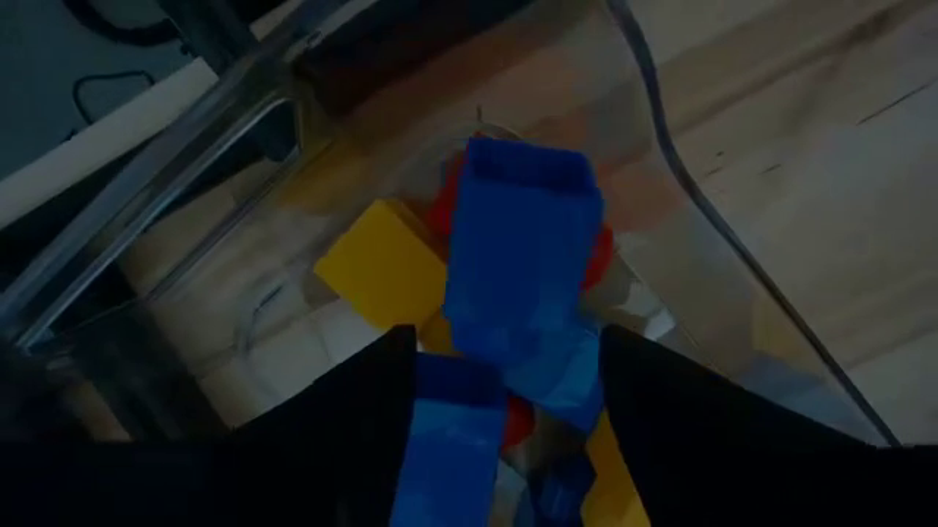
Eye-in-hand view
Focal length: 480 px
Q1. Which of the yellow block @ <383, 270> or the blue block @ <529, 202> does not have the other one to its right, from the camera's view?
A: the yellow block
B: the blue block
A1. B: the blue block

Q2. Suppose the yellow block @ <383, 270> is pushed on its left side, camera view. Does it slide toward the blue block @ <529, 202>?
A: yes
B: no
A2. A: yes

